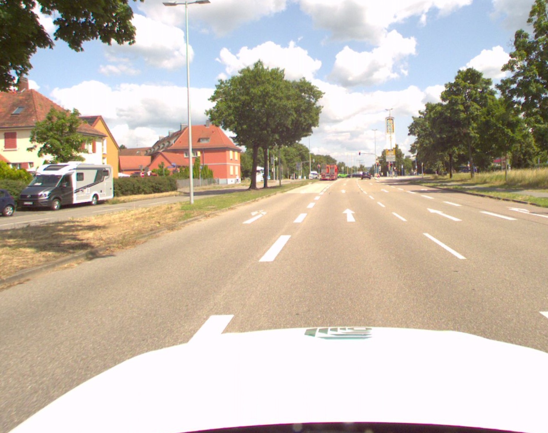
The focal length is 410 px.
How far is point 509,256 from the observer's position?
23.0 feet

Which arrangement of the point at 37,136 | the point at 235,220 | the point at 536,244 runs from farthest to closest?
the point at 37,136 > the point at 235,220 > the point at 536,244

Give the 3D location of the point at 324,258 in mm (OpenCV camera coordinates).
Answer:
(949, 719, 7401)

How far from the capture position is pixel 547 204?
53.6 feet

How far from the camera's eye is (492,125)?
109 feet

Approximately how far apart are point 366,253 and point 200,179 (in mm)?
59785

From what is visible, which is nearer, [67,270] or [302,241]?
[67,270]

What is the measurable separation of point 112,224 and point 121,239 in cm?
324

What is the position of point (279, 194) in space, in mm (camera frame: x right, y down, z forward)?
(643, -1731, 32354)

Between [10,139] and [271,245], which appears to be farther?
[10,139]

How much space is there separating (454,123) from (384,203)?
98.1 ft

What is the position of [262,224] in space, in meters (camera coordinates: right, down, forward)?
(-0.26, 0.23, 12.97)

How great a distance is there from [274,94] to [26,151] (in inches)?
895

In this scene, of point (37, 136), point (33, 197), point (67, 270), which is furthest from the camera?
point (37, 136)

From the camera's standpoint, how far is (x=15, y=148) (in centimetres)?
3944

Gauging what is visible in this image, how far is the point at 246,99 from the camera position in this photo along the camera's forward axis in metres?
34.5

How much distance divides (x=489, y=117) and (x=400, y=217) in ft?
85.3

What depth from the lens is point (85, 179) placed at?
29460 mm

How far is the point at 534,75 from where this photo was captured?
1047 inches

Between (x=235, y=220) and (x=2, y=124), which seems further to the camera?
(x=2, y=124)

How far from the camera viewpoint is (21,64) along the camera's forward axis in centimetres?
990

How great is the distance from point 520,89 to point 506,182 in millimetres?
10034

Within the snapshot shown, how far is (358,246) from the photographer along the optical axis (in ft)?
27.7
